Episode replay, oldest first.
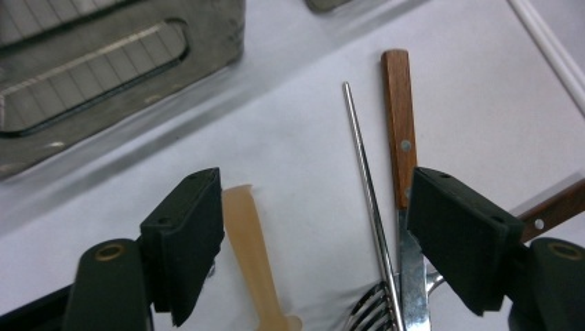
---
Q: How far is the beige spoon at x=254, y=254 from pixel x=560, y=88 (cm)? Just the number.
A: 24.1
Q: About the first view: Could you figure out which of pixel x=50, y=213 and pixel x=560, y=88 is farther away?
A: pixel x=560, y=88
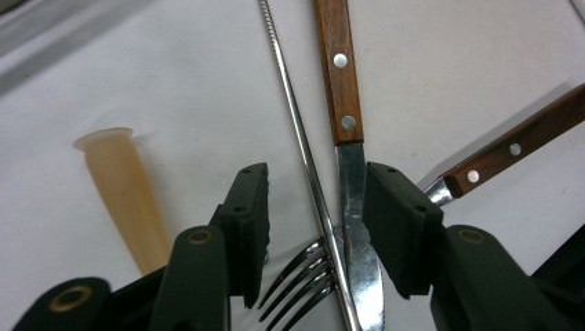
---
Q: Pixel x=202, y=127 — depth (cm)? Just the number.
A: 13.2
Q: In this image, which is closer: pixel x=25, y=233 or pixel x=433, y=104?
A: pixel x=25, y=233
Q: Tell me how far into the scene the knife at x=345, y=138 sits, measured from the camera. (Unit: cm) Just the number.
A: 13.3
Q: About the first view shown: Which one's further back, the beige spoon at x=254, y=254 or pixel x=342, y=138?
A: pixel x=342, y=138
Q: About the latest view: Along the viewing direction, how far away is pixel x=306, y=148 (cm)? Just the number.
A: 13.8
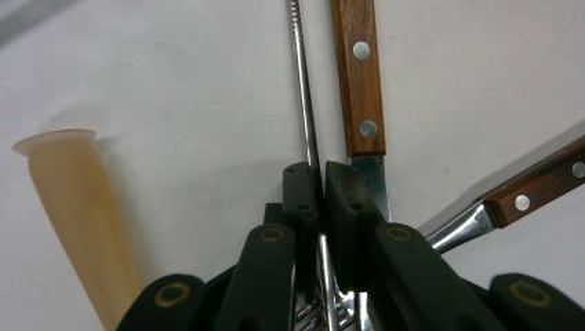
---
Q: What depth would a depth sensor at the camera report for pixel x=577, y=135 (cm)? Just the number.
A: 12.5
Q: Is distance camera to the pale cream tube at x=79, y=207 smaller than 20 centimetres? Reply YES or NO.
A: YES
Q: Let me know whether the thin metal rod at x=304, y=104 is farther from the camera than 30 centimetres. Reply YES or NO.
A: NO
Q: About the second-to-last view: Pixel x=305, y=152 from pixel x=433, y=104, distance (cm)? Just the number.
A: 7.1
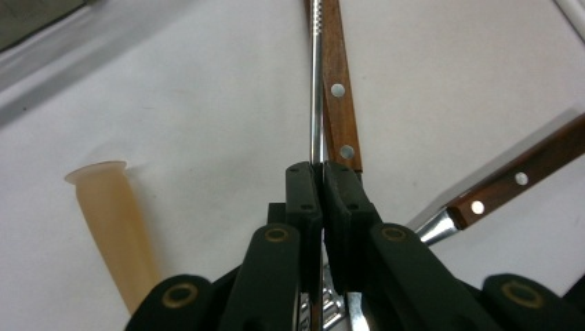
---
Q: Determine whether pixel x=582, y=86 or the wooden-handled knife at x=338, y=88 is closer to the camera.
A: wooden-handled knife at x=338, y=88
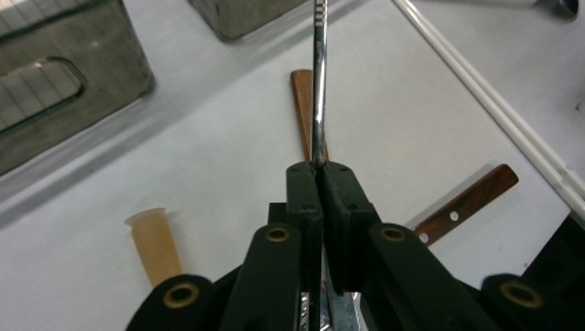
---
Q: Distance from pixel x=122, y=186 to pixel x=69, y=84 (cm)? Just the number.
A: 5.9
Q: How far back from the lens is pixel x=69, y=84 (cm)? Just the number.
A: 13.8
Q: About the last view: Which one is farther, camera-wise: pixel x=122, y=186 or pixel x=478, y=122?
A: pixel x=478, y=122
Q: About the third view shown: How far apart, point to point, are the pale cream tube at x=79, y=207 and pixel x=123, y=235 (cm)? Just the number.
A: 1.5
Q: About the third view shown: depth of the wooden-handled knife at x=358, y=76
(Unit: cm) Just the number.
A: 10.5
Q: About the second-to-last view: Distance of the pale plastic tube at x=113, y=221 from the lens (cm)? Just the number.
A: 11.2
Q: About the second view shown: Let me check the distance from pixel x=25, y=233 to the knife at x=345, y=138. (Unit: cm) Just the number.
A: 13.7
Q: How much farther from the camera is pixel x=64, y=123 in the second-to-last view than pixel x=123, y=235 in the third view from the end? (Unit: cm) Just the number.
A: 2.7
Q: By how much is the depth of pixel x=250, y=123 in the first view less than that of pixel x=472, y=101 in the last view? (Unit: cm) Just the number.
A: 5.6
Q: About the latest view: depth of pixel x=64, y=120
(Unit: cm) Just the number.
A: 15.5
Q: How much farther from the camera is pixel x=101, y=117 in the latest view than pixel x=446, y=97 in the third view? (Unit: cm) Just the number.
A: 5.4
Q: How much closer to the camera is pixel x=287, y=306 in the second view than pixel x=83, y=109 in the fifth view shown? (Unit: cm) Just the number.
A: 2.7
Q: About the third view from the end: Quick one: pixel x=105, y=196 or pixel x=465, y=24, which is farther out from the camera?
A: pixel x=465, y=24
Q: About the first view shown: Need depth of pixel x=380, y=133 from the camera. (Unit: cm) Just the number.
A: 18.6
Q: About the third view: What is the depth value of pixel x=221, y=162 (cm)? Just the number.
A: 10.8
